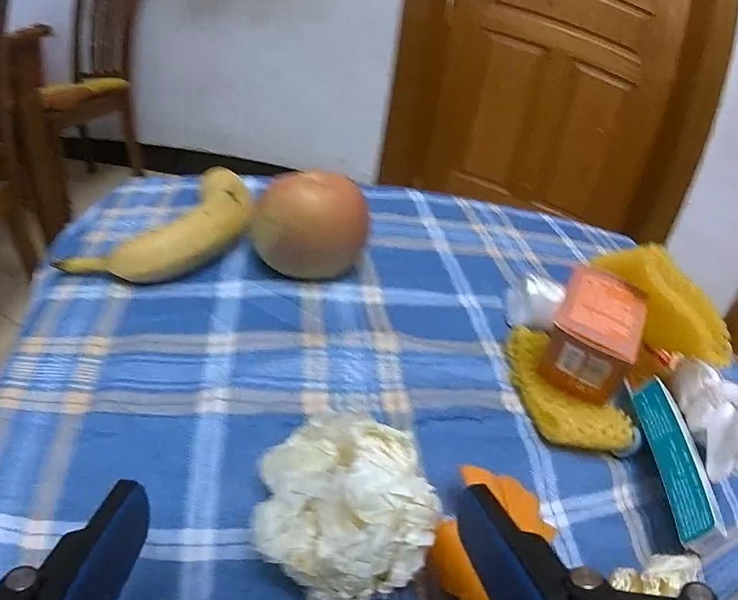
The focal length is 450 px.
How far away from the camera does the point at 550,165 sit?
1.46m

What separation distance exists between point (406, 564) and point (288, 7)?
5.047ft

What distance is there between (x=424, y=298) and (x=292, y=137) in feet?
4.51

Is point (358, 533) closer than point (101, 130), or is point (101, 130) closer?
point (358, 533)

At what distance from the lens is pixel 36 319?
20.2cm

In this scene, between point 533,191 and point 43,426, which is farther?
point 533,191

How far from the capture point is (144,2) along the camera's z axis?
4.220 feet

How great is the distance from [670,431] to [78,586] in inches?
9.48

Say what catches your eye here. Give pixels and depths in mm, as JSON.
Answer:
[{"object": "crumpled tissue", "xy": [347, 506], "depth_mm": 115}]

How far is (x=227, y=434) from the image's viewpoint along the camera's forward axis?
0.569ft

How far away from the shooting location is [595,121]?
1.31 meters

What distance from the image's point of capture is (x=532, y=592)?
2.54 inches

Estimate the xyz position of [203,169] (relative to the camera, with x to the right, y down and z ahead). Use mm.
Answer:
(-645, -548, 1665)

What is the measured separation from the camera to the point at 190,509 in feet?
0.47

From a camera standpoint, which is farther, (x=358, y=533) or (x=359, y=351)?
(x=359, y=351)

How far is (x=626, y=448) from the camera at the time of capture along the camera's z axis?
19.3 cm

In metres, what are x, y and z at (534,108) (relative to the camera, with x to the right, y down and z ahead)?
(0.584, -0.674, 1.376)

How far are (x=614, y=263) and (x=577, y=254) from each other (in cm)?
18.6
